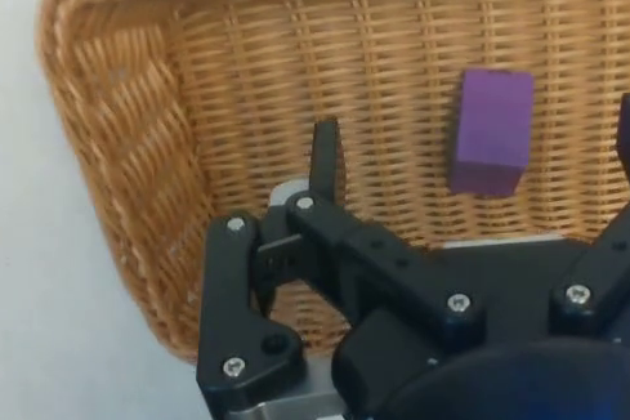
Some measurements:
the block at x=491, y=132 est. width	3 centimetres
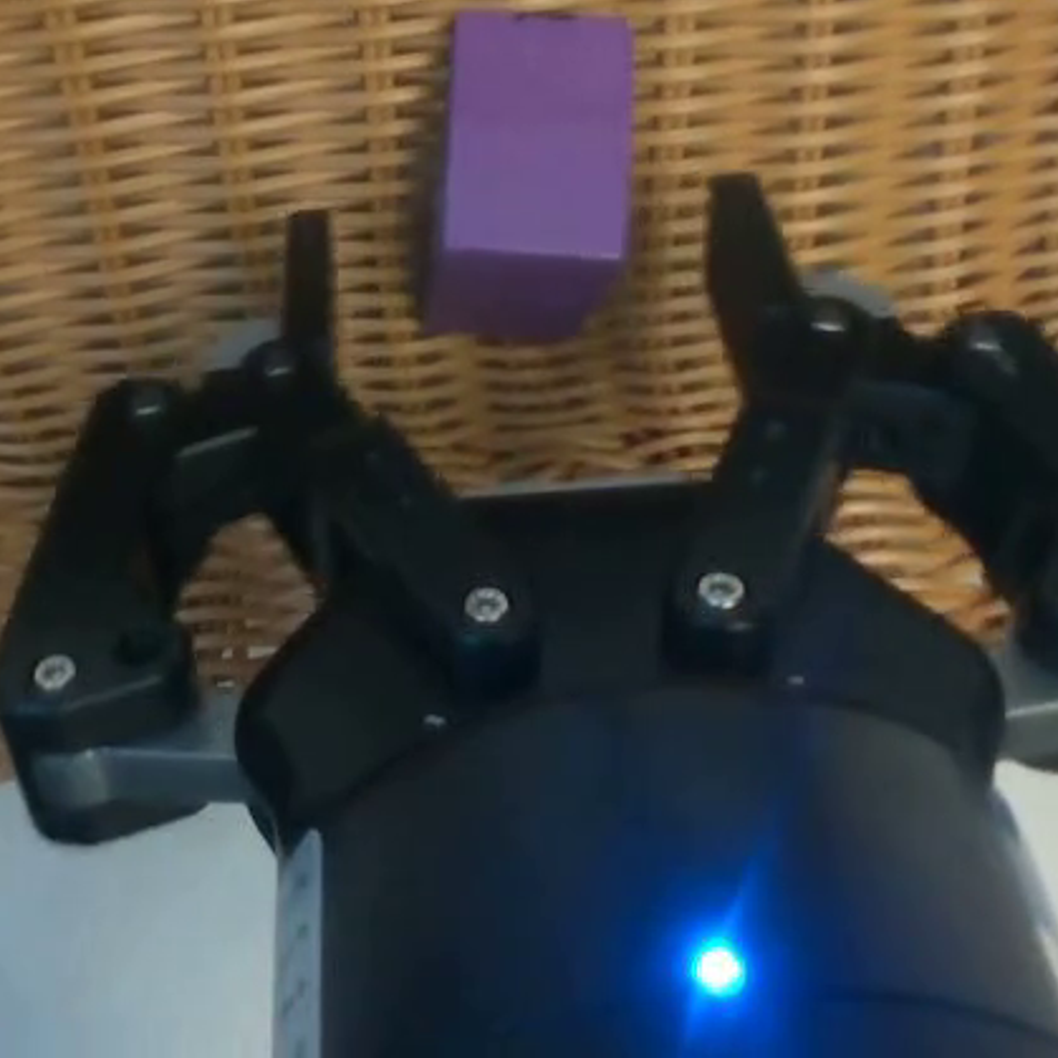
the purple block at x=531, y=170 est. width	3 centimetres
